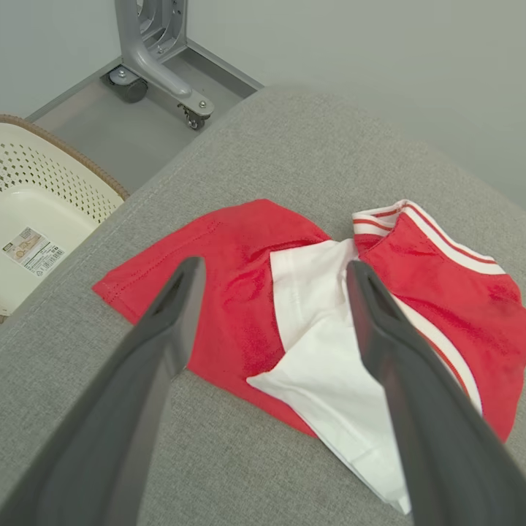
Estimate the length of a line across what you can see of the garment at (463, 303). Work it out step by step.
Physical size ~ 14.1 cm
Endpoints: (388, 207), (523, 379)
Size in pixels = sqrt((523 - 388)**2 + (379 - 207)**2) = 219 px
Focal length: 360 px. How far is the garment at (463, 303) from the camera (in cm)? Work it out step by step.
Depth = focal length * physical size / size in pixels = 360 * 14.1 / 219 = 23.2 cm
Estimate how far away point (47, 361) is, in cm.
21.2
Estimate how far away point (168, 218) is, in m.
0.267
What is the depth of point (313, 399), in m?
0.197
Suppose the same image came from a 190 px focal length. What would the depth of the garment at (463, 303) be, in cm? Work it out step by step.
Depth = focal length * physical size / size in pixels = 190 * 14.1 / 219 = 12.2 cm
